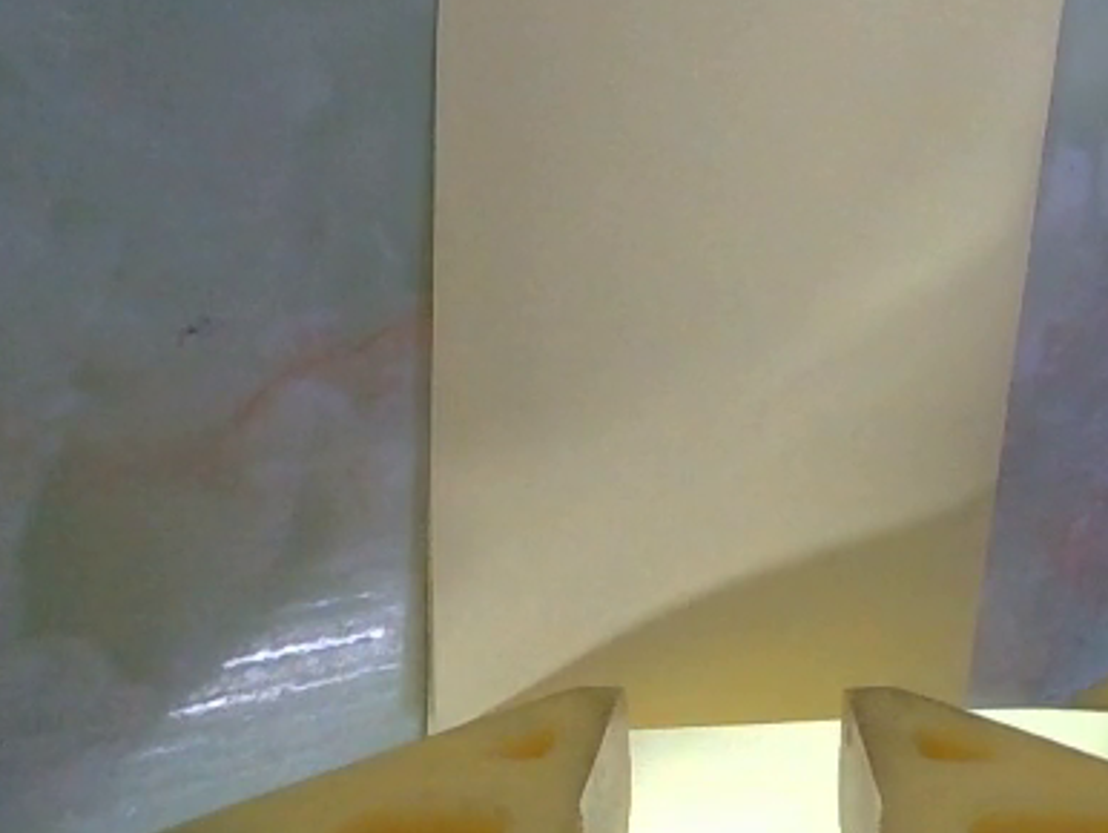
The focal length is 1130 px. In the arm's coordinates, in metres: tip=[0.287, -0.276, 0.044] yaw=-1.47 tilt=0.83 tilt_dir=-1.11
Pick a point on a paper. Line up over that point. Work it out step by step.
Paper: at (750, 4)
Going straight down, the gripper lands at: (518, 555)
Offset right in the picture: about 0.032 m
Offset up in the picture: about 0.056 m
Picture right, in the arm's axes = (cos(yaw), sin(yaw)) = (cos(-1.47), sin(-1.47)) = (0.101, -0.995)
Picture up, in the arm's axes = (-sin(yaw), cos(yaw)) = (0.995, 0.101)
Move = offset right * picture right + offset up * picture up = 0.032 * (0.101, -0.995) + 0.056 * (0.995, 0.101) = (0.059, -0.026) m
New position = tip + move = (0.287, -0.276) + (0.059, -0.026) = (0.346, -0.302) m
Length of the move = sqrt(0.059^2 + (-0.026)^2) = 0.064 m
Lined up already (within 0.02 m)? 0.064 >= 0.02, so no
